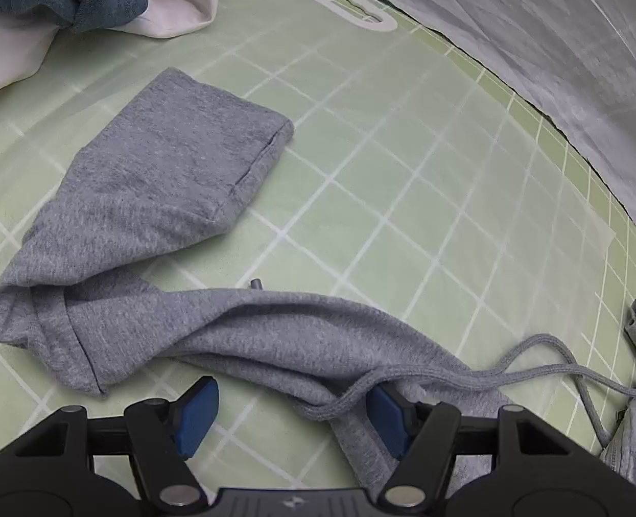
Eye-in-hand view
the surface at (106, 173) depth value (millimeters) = 169
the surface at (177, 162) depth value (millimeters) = 189
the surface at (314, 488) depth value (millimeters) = 152
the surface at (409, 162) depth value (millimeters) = 240
